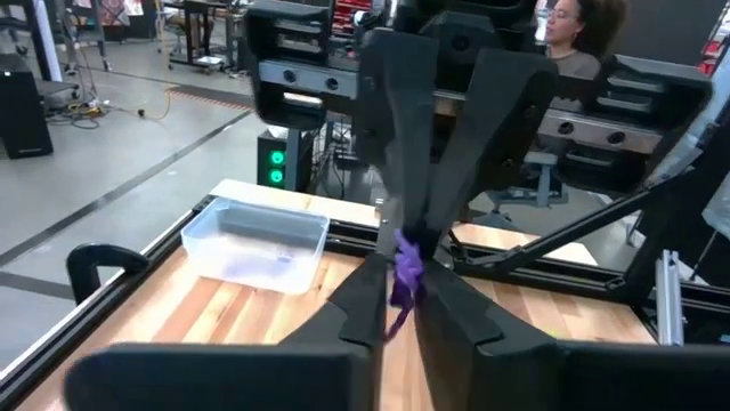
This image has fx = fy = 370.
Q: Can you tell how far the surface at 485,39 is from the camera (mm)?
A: Somewhere near 148 millimeters.
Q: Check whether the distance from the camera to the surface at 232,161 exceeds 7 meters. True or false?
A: false
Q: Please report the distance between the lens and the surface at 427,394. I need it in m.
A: Somewhere near 0.405 meters.
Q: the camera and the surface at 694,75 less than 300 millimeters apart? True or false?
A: true
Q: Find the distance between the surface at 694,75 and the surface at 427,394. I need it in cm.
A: About 37.3 centimeters, straight-line.
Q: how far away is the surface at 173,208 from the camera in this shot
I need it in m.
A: That's 2.290 meters.
